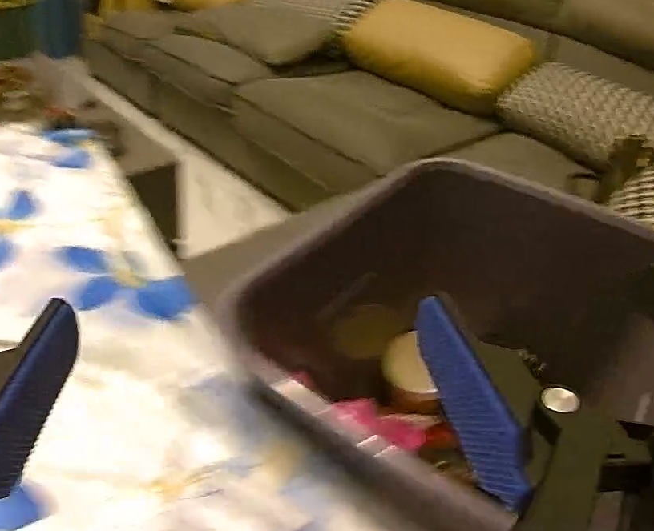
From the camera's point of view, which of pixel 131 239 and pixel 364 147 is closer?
pixel 131 239

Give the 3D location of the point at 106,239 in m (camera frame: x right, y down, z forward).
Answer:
(-0.158, -0.015, 0.327)

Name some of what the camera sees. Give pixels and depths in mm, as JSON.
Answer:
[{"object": "sofa", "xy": [361, 118], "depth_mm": 1259}]

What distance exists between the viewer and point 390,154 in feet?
3.813

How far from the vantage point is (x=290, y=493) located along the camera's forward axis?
205 mm

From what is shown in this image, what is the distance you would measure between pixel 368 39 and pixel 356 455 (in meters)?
1.609

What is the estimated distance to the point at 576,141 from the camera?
115.6 cm

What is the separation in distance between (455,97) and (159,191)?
93.7 cm

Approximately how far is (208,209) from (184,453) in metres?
1.353

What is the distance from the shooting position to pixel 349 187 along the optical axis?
1201mm

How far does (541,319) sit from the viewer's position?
0.355 meters

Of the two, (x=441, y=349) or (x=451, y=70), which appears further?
(x=451, y=70)

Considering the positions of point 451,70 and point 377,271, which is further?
point 451,70

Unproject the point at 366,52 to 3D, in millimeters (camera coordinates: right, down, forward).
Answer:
(153, -723, 1567)

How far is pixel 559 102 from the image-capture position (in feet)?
3.887

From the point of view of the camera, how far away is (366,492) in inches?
8.18

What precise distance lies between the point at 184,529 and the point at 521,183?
0.974ft

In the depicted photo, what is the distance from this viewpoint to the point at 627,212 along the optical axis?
72.9 centimetres
